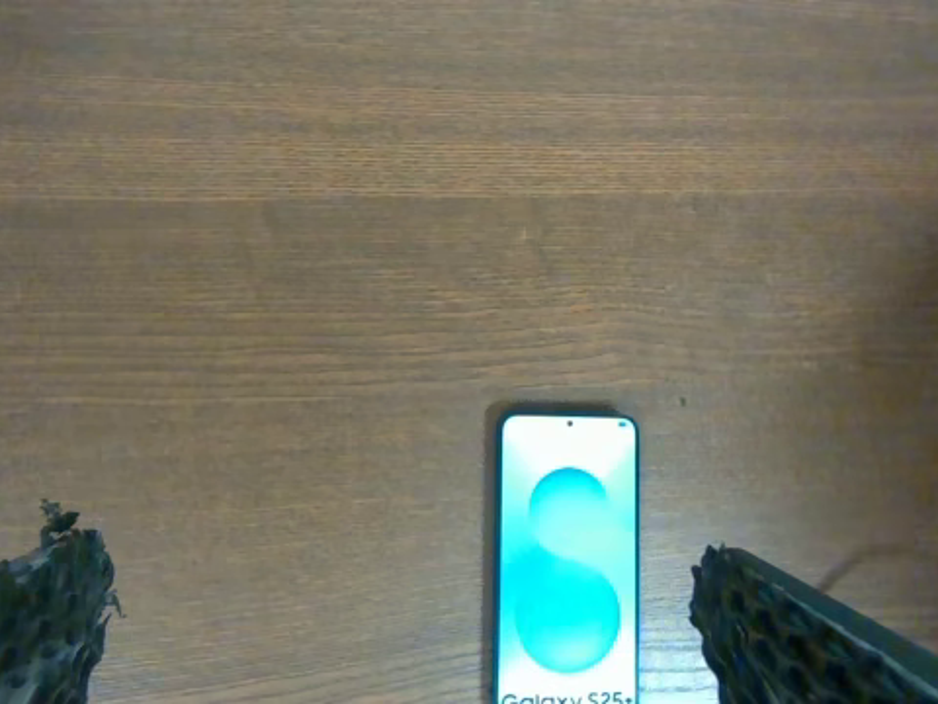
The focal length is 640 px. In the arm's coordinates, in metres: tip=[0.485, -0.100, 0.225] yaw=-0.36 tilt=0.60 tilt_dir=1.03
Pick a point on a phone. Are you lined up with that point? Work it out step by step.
Phone: at (567, 452)
Where the gripper would land if lowered straight down: (355, 480)
Offset right in the image ≈ 0.110 m
Offset up in the image ≈ 0.015 m
Image right, in the arm's axes = (cos(yaw), sin(yaw)) = (cos(-0.36), sin(-0.36)) = (0.936, -0.352)
Image up, in the arm's axes = (-sin(yaw), cos(yaw)) = (0.352, 0.936)
Move = offset right · image right + offset up · image up = 0.110 · (0.936, -0.352) + 0.015 · (0.352, 0.936) = (0.108, -0.025) m
Target = tip + move = (0.485, -0.100) + (0.108, -0.025) = (0.593, -0.125) m
Distance to move = √(0.108² + (-0.025)²) = 0.111 m
Lined up (within 0.02 m)? 0.111 ≥ 0.02, so no
